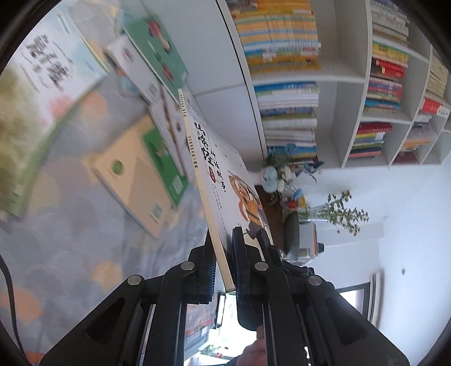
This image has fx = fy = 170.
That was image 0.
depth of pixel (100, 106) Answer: approximately 177mm
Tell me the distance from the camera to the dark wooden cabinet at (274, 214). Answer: approximately 740mm
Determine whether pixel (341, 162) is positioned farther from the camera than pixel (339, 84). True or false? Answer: true
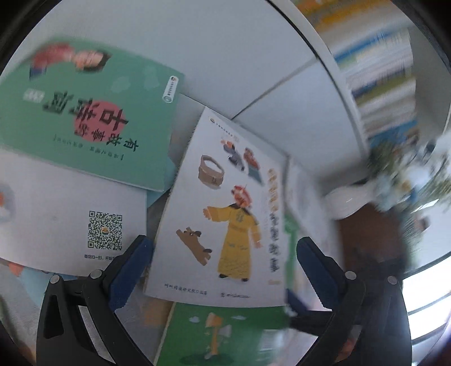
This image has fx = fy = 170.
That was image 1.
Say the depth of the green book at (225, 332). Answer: approximately 115mm
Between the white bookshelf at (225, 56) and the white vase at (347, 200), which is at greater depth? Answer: the white vase
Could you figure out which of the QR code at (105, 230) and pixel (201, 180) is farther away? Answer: pixel (201, 180)
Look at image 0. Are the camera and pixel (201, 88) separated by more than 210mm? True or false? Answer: true
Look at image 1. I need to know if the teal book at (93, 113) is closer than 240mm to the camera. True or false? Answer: true
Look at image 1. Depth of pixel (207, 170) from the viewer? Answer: approximately 175mm
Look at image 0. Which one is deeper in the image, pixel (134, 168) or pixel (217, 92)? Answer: pixel (217, 92)
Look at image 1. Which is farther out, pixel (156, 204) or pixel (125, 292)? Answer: pixel (156, 204)
